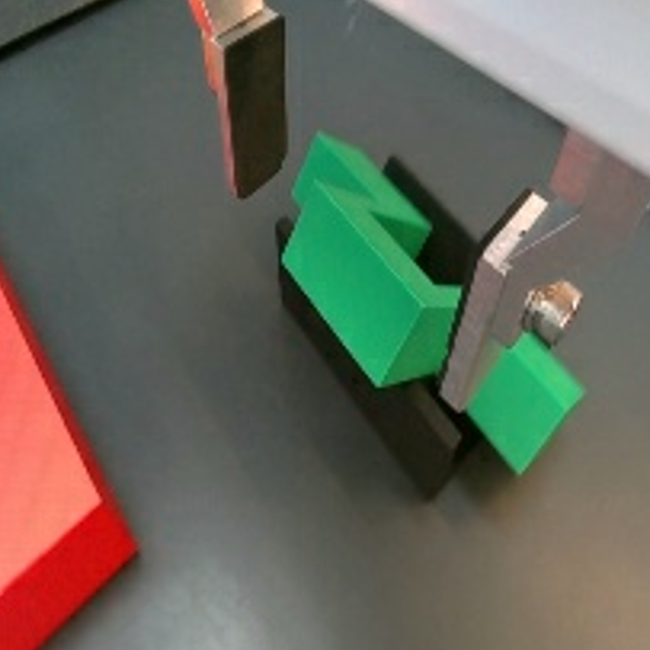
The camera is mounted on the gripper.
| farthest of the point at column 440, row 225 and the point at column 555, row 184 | the point at column 440, row 225 |
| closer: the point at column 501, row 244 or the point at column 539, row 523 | the point at column 501, row 244 |
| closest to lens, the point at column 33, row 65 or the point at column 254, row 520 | the point at column 254, row 520 |
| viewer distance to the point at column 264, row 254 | 31.0 centimeters |
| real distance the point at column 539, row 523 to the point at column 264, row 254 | 18.9 centimeters |
